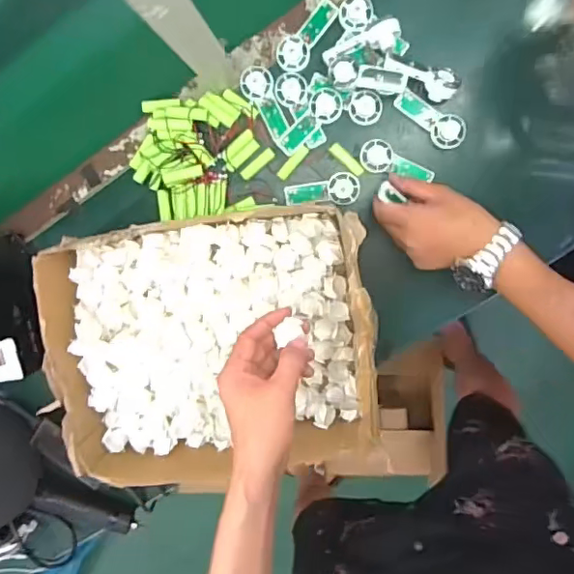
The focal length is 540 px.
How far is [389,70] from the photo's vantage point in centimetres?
63.6

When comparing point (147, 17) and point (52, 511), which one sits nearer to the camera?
point (147, 17)

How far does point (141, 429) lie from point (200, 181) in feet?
1.06

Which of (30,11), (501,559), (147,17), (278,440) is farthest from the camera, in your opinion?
(30,11)

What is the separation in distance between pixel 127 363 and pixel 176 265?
13.4 cm

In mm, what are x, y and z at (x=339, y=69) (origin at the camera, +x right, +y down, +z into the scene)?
(63, -259, 647)

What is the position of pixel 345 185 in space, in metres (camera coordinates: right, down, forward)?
(0.072, -0.126, 0.670)

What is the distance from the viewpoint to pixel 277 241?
67.8cm

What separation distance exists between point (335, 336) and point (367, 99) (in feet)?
0.96

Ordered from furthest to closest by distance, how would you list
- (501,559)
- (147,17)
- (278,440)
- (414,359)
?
(414,359)
(501,559)
(278,440)
(147,17)

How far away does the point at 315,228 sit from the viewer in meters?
0.66

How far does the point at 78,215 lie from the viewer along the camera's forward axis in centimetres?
73.9

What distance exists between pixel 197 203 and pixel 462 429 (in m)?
0.55

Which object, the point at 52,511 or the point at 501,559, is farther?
the point at 52,511

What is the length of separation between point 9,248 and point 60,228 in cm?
7.9

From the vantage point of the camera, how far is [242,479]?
1.553ft

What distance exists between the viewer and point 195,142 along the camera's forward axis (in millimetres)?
677

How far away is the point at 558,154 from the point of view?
0.68 m

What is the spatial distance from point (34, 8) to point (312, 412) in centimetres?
65.7

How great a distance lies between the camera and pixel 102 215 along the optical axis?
0.74 meters

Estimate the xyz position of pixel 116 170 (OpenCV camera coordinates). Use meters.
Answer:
(-0.226, -0.154, 0.721)

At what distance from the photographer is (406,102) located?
659 mm

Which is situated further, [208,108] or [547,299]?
[208,108]
